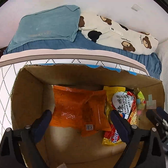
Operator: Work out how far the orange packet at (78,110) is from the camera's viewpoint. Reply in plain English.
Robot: Depth: 7 inches.
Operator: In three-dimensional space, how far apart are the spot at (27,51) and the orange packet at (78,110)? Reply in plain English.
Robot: 9 inches or so.
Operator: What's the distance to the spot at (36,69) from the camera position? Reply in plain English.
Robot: The depth is 4 inches.
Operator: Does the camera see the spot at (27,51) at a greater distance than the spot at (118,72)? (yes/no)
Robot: Yes
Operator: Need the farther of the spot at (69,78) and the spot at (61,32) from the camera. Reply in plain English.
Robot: The spot at (61,32) is farther.
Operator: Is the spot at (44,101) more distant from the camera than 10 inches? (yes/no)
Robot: No
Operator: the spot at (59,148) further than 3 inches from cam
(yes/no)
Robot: Yes
